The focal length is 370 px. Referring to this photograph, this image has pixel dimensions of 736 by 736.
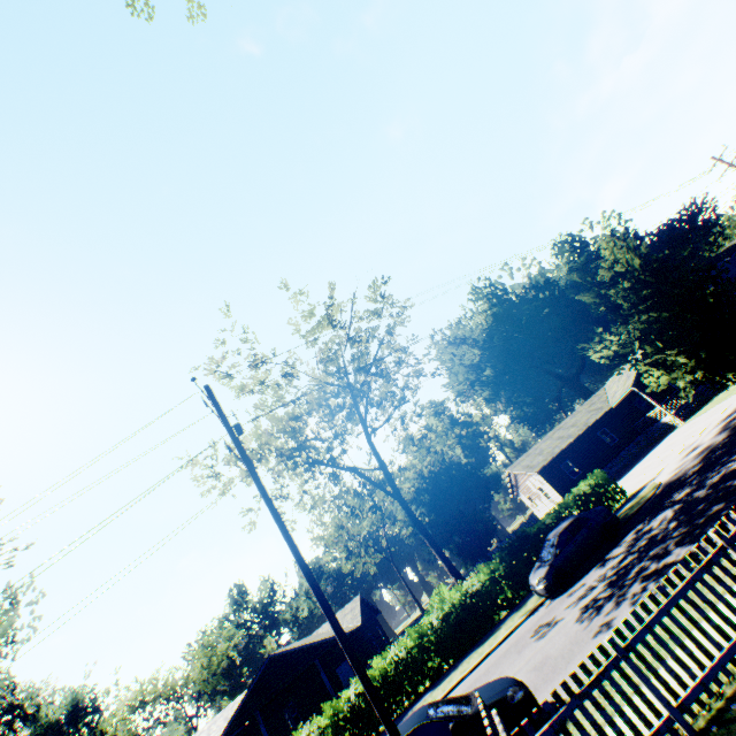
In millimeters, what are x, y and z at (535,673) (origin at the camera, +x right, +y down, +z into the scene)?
(4717, 8608, 10375)

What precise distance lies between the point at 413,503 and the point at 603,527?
4527cm

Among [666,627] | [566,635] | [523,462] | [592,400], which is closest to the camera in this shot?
[666,627]

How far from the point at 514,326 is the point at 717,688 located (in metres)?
60.9

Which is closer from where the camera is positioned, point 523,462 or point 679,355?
point 679,355

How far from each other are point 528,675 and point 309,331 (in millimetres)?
19257

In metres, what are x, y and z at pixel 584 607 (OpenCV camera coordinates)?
(6.94, 7.68, 11.79)

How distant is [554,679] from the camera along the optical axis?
9.25 meters

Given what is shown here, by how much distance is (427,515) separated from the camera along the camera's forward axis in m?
55.8

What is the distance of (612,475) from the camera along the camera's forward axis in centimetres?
3356

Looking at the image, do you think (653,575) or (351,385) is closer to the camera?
(653,575)

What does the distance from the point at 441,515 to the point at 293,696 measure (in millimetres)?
36267

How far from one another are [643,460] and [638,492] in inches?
460

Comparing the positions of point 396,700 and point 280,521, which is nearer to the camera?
point 280,521

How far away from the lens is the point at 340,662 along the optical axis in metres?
30.0

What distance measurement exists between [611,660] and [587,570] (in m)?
11.7

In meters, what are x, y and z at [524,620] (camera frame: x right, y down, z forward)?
(6.70, 10.77, 15.70)

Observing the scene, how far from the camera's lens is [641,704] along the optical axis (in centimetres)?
602

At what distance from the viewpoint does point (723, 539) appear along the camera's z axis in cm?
591

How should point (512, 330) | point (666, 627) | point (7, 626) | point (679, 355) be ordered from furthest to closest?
point (512, 330) → point (7, 626) → point (679, 355) → point (666, 627)

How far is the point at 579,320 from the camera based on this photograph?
5638cm

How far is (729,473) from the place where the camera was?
12320 mm

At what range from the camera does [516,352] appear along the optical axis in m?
61.3
